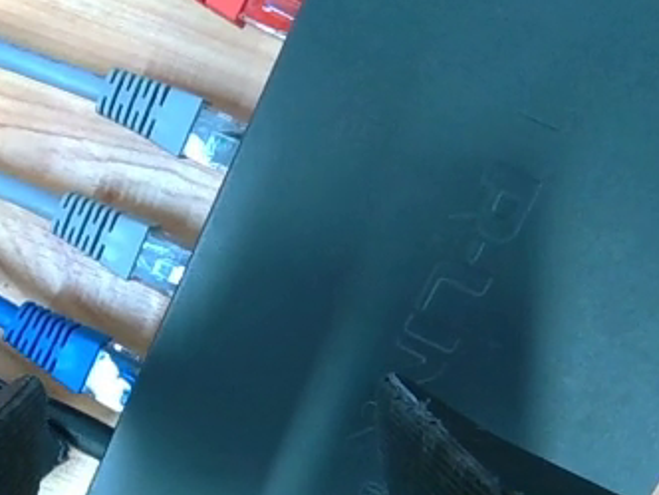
Of the spot at (x=618, y=408) and the spot at (x=24, y=36), the lower depth value goes to the spot at (x=618, y=408).
In this image, the depth of the spot at (x=141, y=456) is roughly 0.156 m.
Of the spot at (x=6, y=486) and the spot at (x=290, y=96), the more remote from the camera is the spot at (x=290, y=96).
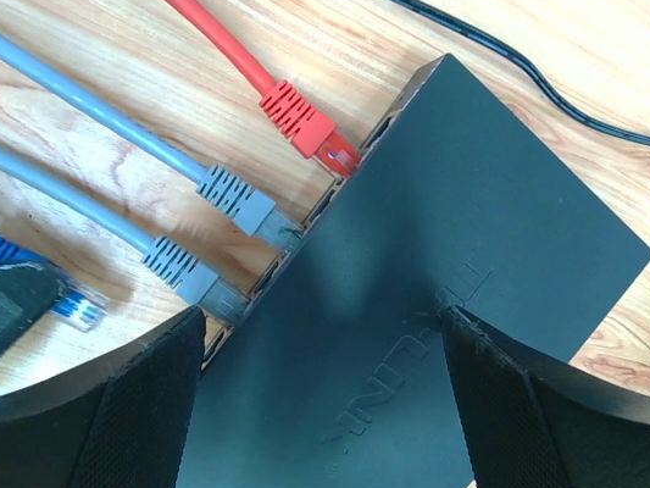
Of the spot at (x=635, y=215) and the spot at (x=154, y=465), the lower depth value goes to the spot at (x=154, y=465).
In this image, the depth of the spot at (x=189, y=452) is roughly 0.136 m.
Of the spot at (x=564, y=73) and the spot at (x=343, y=325), the more remote from the camera is the spot at (x=564, y=73).
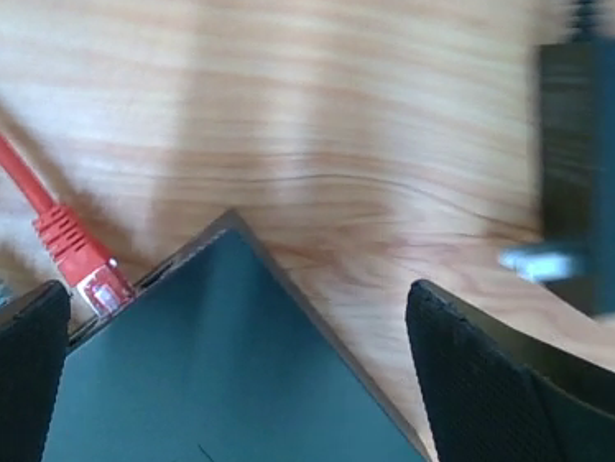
Of the spot at (x=43, y=354) and the spot at (x=558, y=13), the lower depth value goes to the spot at (x=43, y=354).
In this image, the depth of the spot at (x=592, y=20) is roughly 0.170 m.
Of the spot at (x=502, y=214) and the spot at (x=587, y=145), the more remote from the camera is the spot at (x=502, y=214).
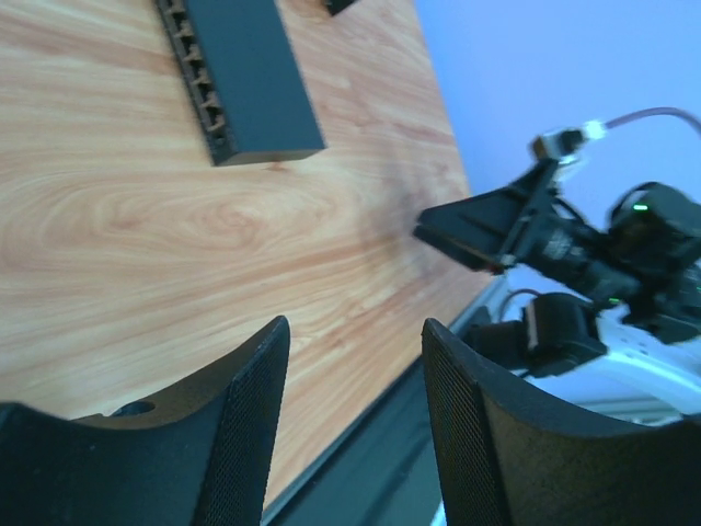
Of the spot at (x=318, y=110) and the spot at (x=117, y=121), the lower depth value goes to the spot at (x=117, y=121).
In this image, the depth of the spot at (x=560, y=231) is roughly 0.377 m.
Of the spot at (x=1, y=244) and the spot at (x=650, y=306), the more remote from the camera is the spot at (x=650, y=306).
